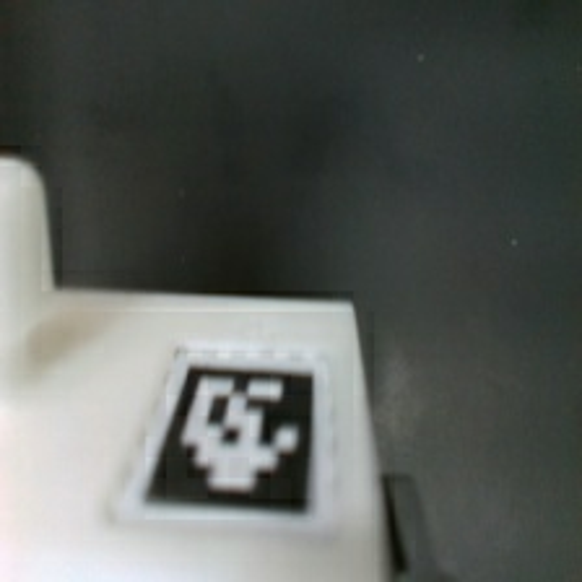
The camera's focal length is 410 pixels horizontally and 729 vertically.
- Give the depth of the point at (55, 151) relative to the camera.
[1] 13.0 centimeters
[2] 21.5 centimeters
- [1]
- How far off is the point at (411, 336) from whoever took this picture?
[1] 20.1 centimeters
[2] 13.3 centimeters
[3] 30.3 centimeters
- [2]
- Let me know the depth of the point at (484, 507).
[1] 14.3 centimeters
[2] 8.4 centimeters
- [1]
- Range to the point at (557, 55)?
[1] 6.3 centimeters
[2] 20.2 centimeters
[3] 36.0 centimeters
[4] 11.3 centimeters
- [4]
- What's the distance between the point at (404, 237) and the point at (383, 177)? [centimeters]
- 1.3 centimeters
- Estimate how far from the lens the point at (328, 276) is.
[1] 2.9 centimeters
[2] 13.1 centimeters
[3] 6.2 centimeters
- [2]
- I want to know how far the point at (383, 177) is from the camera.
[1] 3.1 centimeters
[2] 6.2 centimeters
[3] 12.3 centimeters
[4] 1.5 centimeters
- [3]
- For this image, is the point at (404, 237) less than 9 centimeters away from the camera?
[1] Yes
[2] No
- [2]
